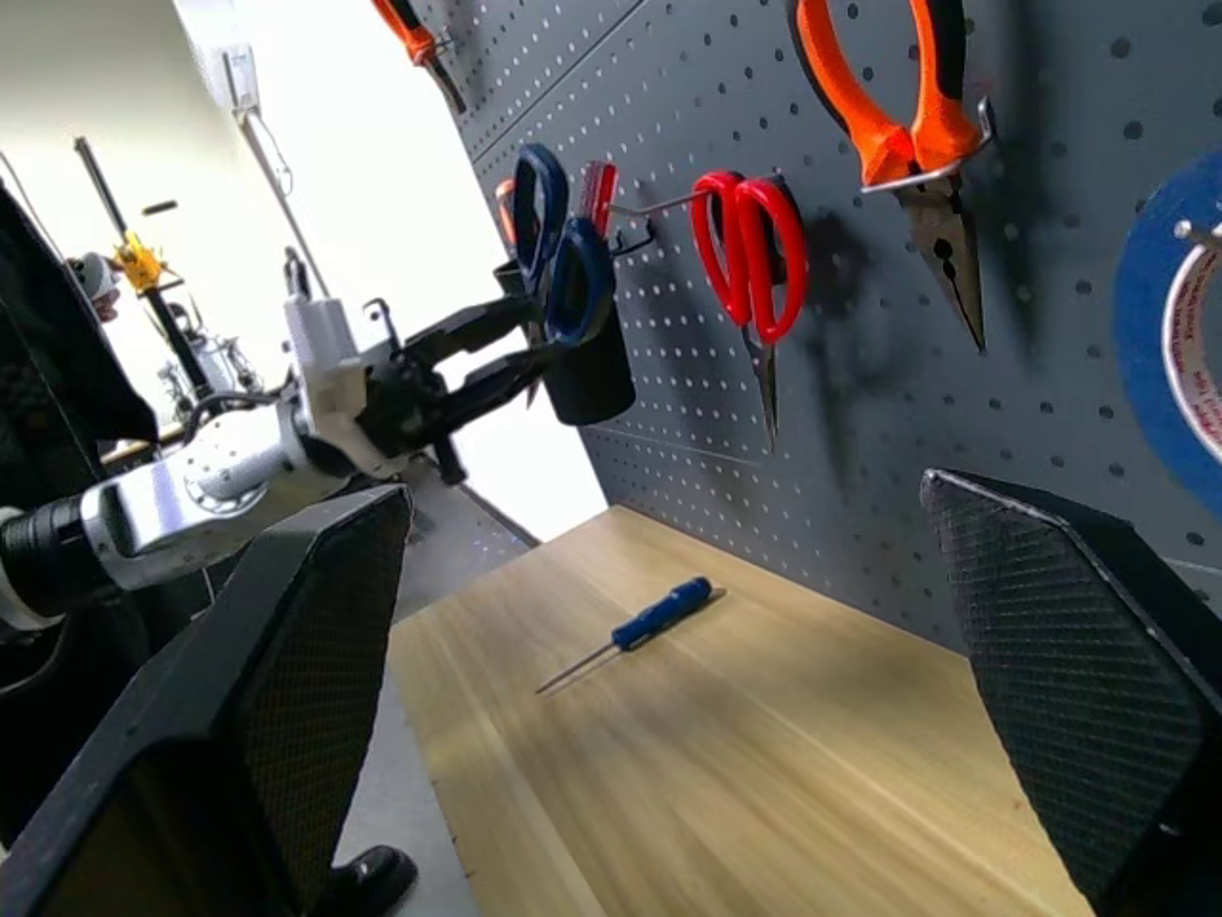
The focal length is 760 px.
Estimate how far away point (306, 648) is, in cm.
6.8
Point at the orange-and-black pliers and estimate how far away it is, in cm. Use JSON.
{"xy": [913, 161], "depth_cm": 26.5}
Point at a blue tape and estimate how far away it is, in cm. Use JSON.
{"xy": [1152, 258], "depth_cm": 19.9}
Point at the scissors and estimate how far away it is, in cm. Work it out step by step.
Location: (566, 266)
Edge pixels: (549, 151), (576, 346)
Span in pixels = sqrt((576 - 549)^2 + (346 - 151)^2) = 197 px
Physical span: about 11.8 cm
Distance from the camera = focal length * physical span / span in pixels = 760 * 11.8 / 197 = 45.5 cm
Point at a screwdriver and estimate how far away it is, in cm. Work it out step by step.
Location: (690, 597)
Edge pixels: (535, 693), (709, 585)
Span in pixels = sqrt((709 - 535)^2 + (693 - 585)^2) = 205 px
Physical span: about 15.8 cm
Distance from the camera = focal length * physical span / span in pixels = 760 * 15.8 / 205 = 58.6 cm
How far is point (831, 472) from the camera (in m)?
0.447
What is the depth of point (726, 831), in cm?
38.3
